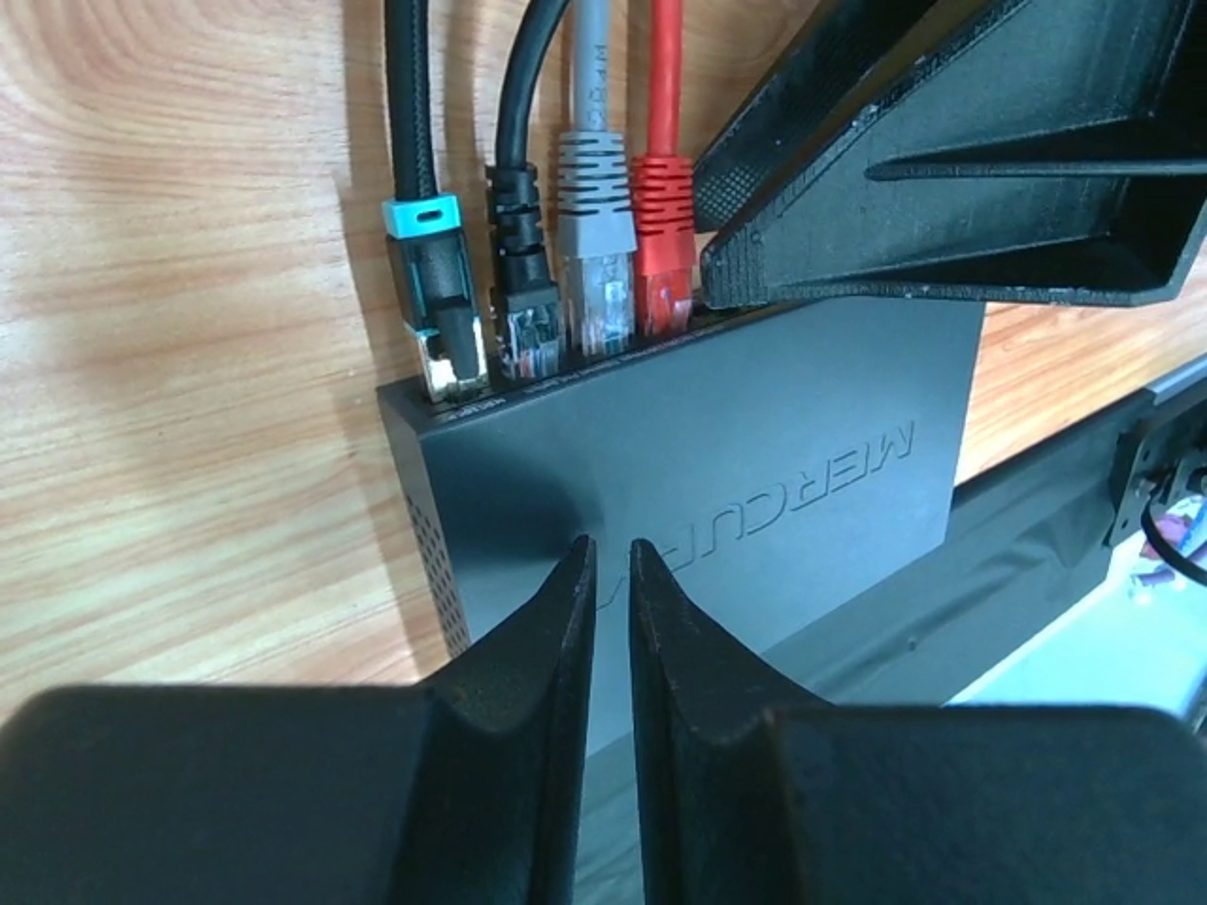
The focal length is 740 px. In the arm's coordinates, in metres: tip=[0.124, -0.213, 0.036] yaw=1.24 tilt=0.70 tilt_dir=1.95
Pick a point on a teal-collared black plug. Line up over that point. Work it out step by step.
Teal-collared black plug: at (425, 236)
Going straight down, the gripper lands at: (542, 500)
Offset right in the image ≈ -0.028 m
Offset up in the image ≈ 0.063 m
Image right, in the arm's axes = (cos(yaw), sin(yaw)) = (cos(1.24), sin(1.24)) = (0.325, 0.946)
Image up, in the arm's axes = (-sin(yaw), cos(yaw)) = (-0.946, 0.325)
Move = offset right * image right + offset up * image up = -0.028 * (0.325, 0.946) + 0.063 * (-0.946, 0.325) = (-0.069, -0.006) m
New position = tip + move = (0.124, -0.213) + (-0.069, -0.006) = (0.055, -0.219) m
Distance to move = sqrt((-0.069)^2 + (-0.006)^2) = 0.069 m
Lined up before moving (within 0.02 m)? 0.069 >= 0.02, so no
